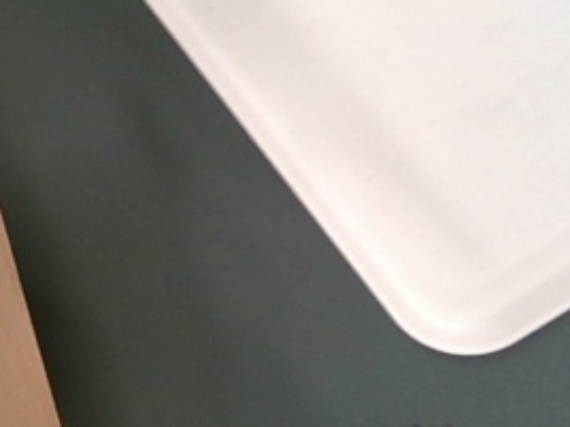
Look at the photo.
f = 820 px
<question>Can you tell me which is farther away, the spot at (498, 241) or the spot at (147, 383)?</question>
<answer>The spot at (147, 383)</answer>
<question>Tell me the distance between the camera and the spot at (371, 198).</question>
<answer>14.1 inches</answer>
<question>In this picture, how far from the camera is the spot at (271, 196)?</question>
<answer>14.5 inches</answer>
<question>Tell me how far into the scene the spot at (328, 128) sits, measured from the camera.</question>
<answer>13.9 inches</answer>
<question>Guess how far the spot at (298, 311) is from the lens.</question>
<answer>14.9 inches</answer>
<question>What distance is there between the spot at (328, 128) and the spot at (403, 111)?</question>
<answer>1.3 inches</answer>
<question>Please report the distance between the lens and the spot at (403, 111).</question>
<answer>13.6 inches</answer>
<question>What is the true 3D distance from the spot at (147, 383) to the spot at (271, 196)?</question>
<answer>4.5 inches</answer>
